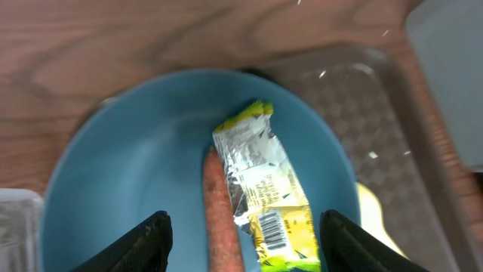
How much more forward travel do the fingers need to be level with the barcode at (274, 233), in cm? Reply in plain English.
The forward offset of the barcode at (274, 233) from the gripper's fingertips along the gripper's axis is 5.6 cm.

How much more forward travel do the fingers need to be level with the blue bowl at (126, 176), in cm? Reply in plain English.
The forward offset of the blue bowl at (126, 176) from the gripper's fingertips along the gripper's axis is 8.7 cm.

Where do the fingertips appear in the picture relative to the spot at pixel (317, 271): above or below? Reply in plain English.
The fingertips appear above the spot at pixel (317, 271) in the picture.

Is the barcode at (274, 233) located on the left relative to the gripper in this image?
nope

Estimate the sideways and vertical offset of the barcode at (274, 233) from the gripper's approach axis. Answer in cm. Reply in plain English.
To center the barcode at (274, 233) on the tool axis, the gripper moves 2.3 cm to the right and 6.7 cm down.

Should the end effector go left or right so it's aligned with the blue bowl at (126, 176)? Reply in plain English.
The blue bowl at (126, 176) is positioned to the gripper's left.

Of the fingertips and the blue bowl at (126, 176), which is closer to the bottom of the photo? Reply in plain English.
The fingertips are closer to the bottom edge than the blue bowl at (126, 176).

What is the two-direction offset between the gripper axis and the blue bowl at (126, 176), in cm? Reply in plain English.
To line the gripper up with the blue bowl at (126, 176) in its own frame, it should move 9.1 cm to the left and 4.0 cm down.

